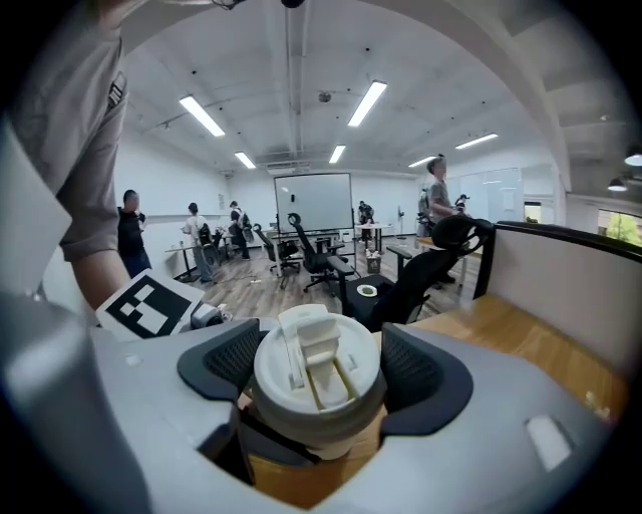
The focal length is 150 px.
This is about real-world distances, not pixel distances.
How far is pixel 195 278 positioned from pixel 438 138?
817.0cm

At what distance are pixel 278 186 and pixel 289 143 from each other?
2.852 metres

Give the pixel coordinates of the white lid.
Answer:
(316, 377)

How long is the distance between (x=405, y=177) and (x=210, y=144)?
24.104ft

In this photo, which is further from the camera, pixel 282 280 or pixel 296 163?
pixel 296 163

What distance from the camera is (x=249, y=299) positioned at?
2082mm

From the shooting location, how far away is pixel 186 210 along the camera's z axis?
3.174m

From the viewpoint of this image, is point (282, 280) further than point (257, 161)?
No

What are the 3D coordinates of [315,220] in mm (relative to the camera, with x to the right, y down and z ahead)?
(-83, -521, 2433)

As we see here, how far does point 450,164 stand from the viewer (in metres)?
3.988

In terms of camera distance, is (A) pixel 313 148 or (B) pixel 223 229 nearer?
(B) pixel 223 229

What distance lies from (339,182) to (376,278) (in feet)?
5.654

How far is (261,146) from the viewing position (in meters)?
4.059

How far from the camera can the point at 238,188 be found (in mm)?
5386

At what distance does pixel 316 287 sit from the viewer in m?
2.372

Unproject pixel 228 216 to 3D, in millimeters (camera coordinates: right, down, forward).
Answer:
(-3789, -1477, 5586)

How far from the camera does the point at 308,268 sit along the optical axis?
2.054m

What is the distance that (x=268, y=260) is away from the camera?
13.452 ft
